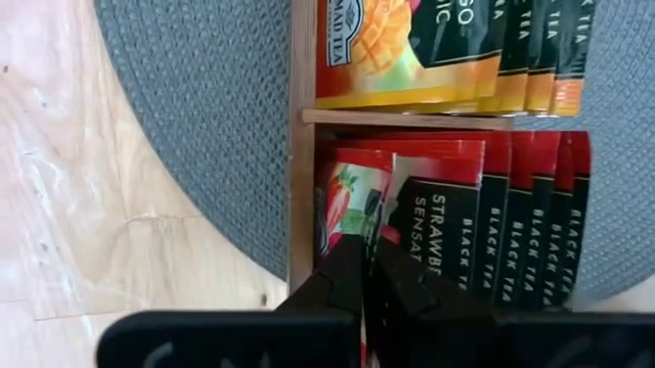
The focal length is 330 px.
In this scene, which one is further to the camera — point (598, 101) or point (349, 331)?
point (598, 101)

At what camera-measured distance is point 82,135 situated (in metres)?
0.141

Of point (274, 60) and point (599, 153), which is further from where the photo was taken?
point (599, 153)

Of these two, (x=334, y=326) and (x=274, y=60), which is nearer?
(x=334, y=326)

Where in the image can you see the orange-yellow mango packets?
(409, 51)

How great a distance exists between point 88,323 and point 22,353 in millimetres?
30

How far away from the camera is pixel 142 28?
0.138 m

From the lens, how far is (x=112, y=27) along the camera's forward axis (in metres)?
0.137

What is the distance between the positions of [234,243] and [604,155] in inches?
7.69

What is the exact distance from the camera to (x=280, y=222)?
158 mm

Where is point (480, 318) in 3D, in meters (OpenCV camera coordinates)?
(0.018, 0.016, 0.040)

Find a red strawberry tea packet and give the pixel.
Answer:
[353,219]

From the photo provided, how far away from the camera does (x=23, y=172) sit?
140 mm

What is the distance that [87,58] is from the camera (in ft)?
0.450

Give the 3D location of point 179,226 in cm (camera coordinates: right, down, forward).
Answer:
(-6.9, 1.8, 15.2)

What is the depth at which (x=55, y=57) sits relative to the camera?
13.6 centimetres

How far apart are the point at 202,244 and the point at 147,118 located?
6.1cm

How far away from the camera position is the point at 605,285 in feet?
0.609

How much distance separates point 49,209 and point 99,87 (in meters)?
0.057
